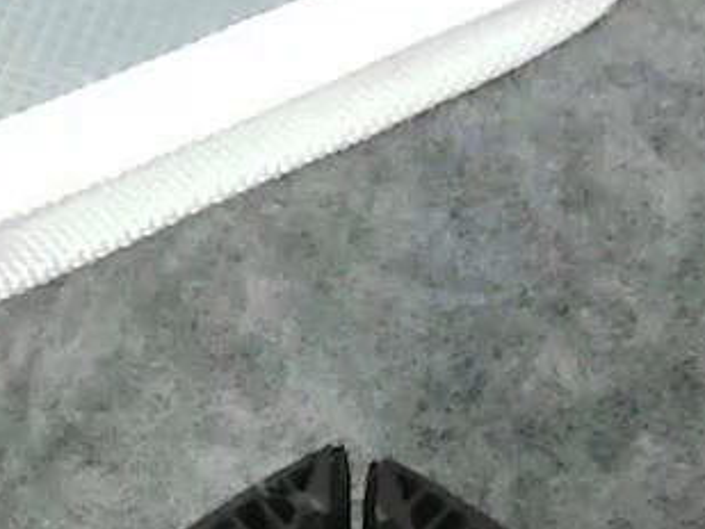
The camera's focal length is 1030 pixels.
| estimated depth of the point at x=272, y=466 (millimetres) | 139 |
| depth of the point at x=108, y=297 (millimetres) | 147 |
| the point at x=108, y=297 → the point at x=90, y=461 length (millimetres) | 23 |
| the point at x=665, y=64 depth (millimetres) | 136 |
